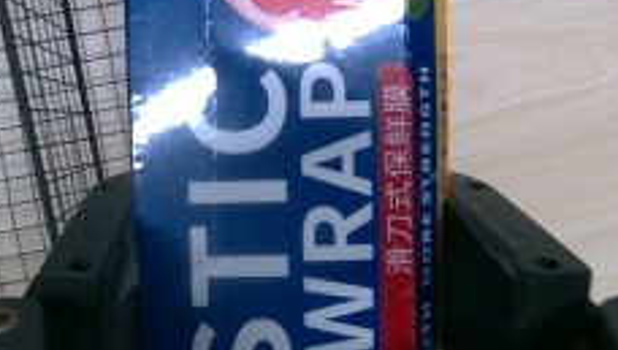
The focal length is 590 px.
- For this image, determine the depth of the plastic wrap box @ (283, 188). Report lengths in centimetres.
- 8.1 centimetres
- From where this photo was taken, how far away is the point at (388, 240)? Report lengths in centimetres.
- 8.2 centimetres
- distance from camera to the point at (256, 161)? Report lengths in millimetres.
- 80 millimetres
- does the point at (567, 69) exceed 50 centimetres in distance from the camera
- nope
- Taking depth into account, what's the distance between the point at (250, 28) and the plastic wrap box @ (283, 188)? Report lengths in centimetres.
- 2.2 centimetres
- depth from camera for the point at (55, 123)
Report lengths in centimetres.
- 31.1 centimetres
